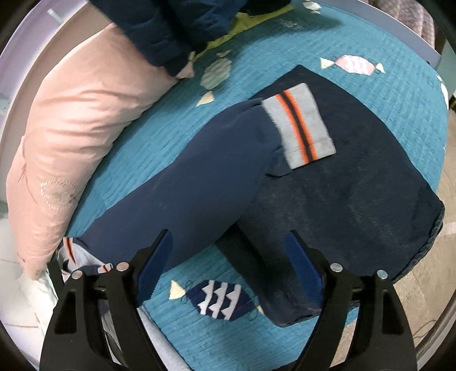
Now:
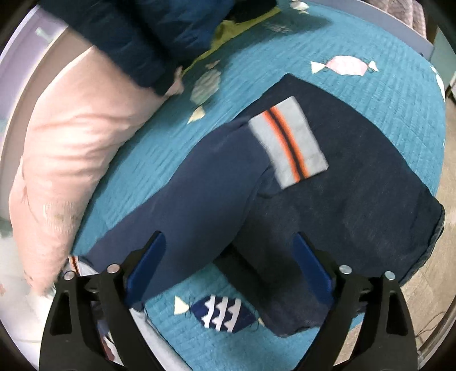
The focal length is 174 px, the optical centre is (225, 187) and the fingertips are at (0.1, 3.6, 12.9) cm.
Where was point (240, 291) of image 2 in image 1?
[242, 276]
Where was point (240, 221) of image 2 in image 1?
[247, 200]
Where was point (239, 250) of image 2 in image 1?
[244, 230]
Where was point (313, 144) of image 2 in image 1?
[322, 129]
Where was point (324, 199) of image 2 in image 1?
[330, 182]
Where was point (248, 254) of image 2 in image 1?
[253, 235]
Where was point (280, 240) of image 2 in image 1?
[285, 222]
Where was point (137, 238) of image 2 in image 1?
[137, 221]
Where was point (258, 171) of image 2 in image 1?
[268, 150]
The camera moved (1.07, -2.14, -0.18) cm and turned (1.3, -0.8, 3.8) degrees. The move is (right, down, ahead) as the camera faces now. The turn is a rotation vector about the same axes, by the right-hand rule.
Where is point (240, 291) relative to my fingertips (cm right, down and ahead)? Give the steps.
Same point in image 1: (242, 276)
Lens distortion: too large to triangulate
Depth by eye ≈ 19.3 cm
Right of the camera ≈ 2.0 cm
Down from the camera ≈ 13.4 cm
Offset = (right, down, depth) - fingertips = (2.0, 13.4, 19.3) - (0.1, 3.6, 12.9) = (1.9, 9.8, 6.4) cm
Would closing now pinch that exact spot? no
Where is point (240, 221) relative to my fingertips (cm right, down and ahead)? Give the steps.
Same point in image 1: (247, 200)
Lens distortion: small
Without the rotation = (247, 200) rotated by (-1.3, 0.8, -3.8) degrees = (250, 202)
Parallax in y = 202 - 221 = -19 px
Pixels from centre = 202 - 187 = 15 px
Depth = (focal length · move down - pixels from centre · move ahead) / parallax = (174 · (-2.14) - 15 · (-0.18)) / (-19) = (-372.36 - (-2.7)) / (-19) = -369.66 / (-19) = 19.5 cm
Right of the camera = (x - centre x) · depth / focal length = (240 - 225) · 19.5 / 174 = 1.7 cm
Down from the camera = (y - centre y) · depth / focal length = (221 - 187) · 19.5 / 174 = 3.8 cm
Offset = (right, down, depth) - fingertips = (1.7, 3.8, 19.5) - (0.1, 3.6, 12.9) = (1.6, 0.2, 6.6) cm
Would closing now pinch that exact spot? no
